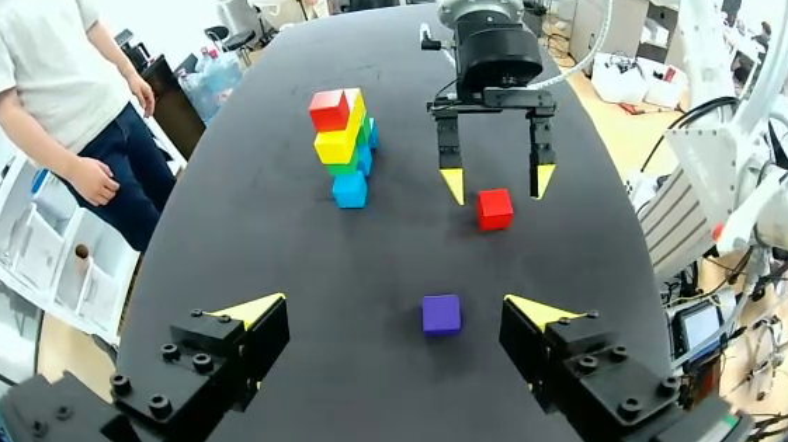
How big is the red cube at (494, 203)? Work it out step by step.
Real size ~ 4.2 cm
Edges: (492, 189), (498, 230)
Size in the image = sqrt((498 - 492)**2 + (230 - 189)**2) = 41 px
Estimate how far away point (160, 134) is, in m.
1.299
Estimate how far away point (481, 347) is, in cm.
22.8
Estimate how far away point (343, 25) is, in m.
0.693
